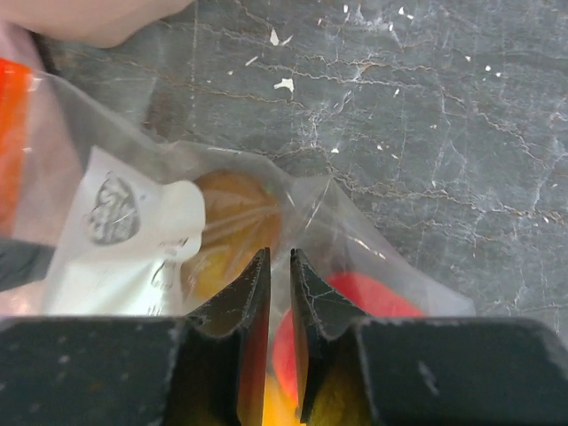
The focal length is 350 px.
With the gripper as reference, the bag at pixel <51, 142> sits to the left.
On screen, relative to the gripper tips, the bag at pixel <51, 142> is higher.
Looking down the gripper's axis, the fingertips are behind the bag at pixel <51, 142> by 2.4 in.
